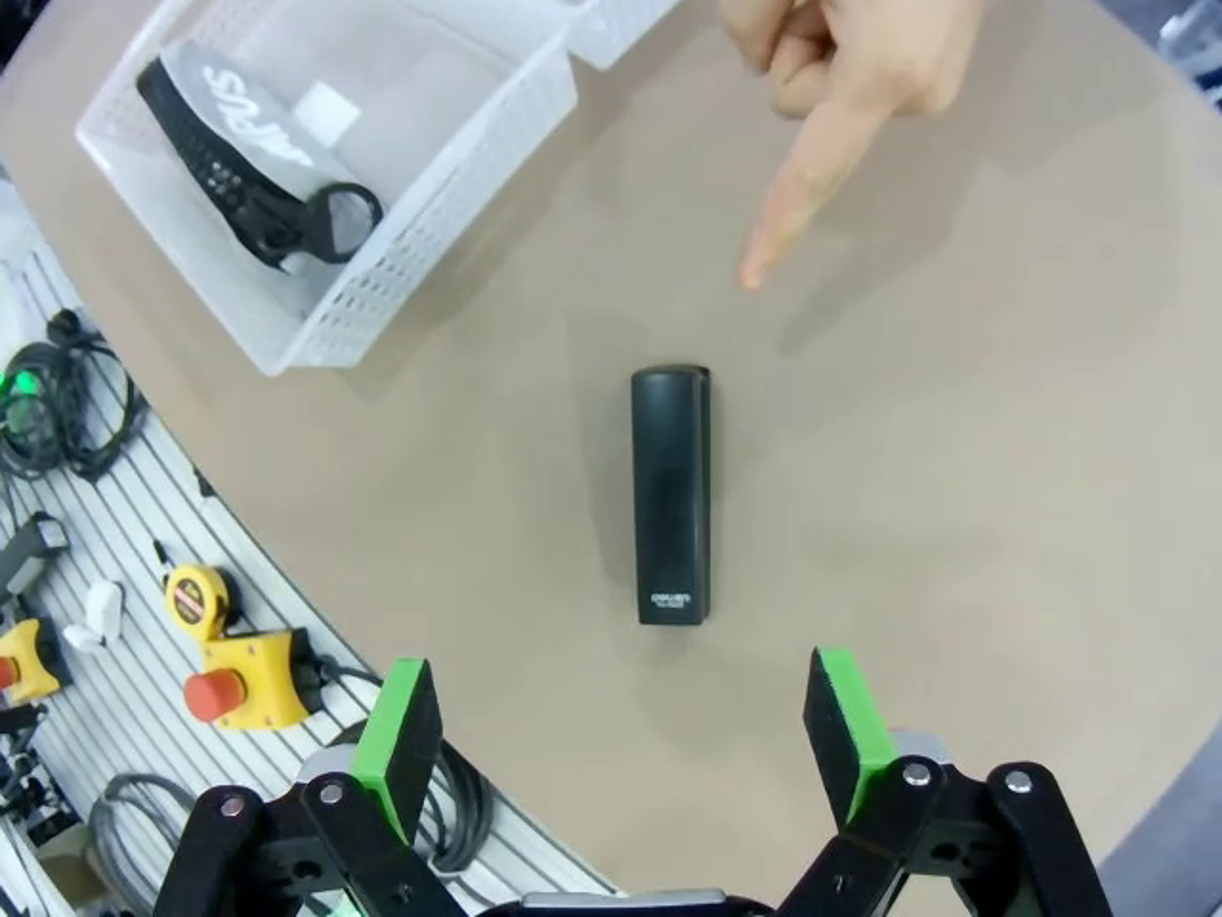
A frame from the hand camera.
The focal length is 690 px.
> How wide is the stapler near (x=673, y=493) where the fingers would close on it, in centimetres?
3.1 cm
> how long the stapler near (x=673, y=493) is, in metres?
0.112 m
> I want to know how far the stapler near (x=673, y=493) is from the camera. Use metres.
0.287 m
